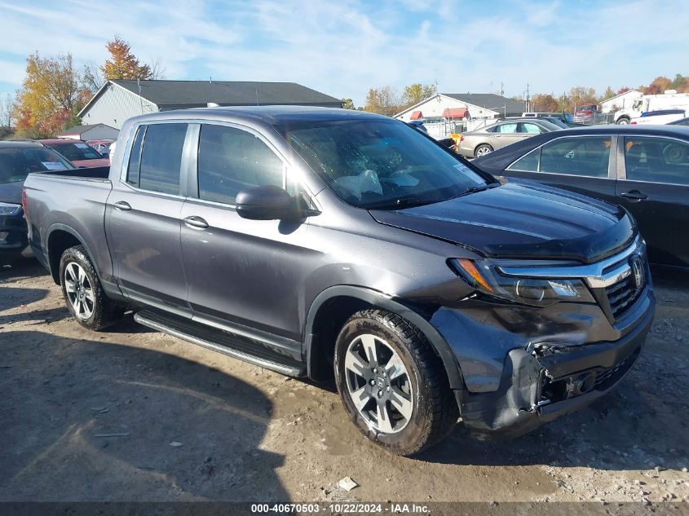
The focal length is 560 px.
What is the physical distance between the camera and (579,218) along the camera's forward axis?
318 centimetres

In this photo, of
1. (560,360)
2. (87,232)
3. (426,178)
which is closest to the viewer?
(560,360)

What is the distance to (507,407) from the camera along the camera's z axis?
8.66 feet

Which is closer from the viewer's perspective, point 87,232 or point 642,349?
point 642,349

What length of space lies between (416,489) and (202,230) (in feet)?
6.90

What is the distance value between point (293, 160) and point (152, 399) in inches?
76.1

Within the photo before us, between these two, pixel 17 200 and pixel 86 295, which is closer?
pixel 86 295

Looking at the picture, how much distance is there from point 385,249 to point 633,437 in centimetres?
179

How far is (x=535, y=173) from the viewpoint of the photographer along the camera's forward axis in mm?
6203

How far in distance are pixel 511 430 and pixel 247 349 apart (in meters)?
1.78

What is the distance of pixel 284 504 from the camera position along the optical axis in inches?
111

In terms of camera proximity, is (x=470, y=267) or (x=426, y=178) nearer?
(x=470, y=267)

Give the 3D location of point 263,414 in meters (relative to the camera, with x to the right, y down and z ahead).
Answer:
(-0.52, 1.01, 3.64)

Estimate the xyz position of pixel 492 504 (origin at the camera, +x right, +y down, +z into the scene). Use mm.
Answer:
(716, 1195, 2740)

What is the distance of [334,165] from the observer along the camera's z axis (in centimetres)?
352

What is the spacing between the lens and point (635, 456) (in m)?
3.03

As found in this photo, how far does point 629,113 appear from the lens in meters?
36.5

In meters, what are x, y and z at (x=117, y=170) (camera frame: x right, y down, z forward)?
(-1.89, -0.73, 4.70)

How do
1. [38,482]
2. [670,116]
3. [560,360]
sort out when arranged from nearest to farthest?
[560,360], [38,482], [670,116]

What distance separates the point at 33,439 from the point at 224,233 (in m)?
1.73

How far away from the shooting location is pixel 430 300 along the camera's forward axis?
2750mm

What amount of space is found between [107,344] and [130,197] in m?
1.39

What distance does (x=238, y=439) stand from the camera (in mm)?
3365
